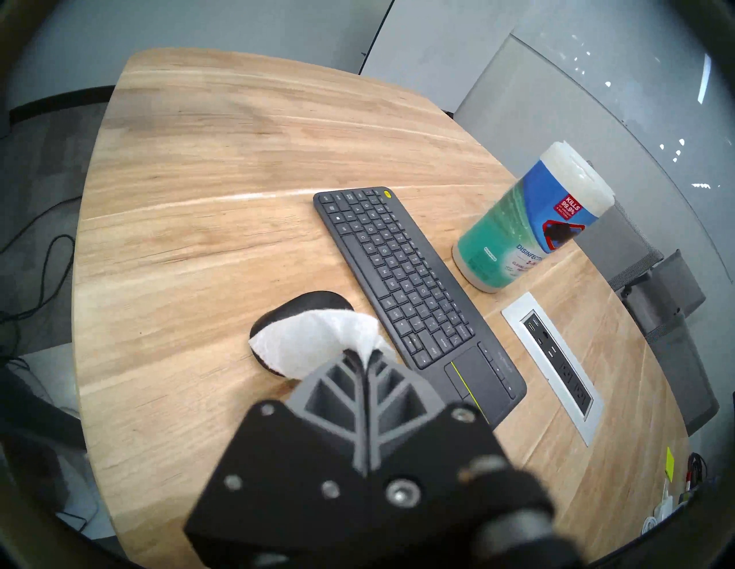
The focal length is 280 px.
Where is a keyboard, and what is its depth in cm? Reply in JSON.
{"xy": [440, 334], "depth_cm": 31.3}
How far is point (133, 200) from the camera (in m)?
0.26
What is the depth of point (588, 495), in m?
0.29
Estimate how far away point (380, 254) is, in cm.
34.7
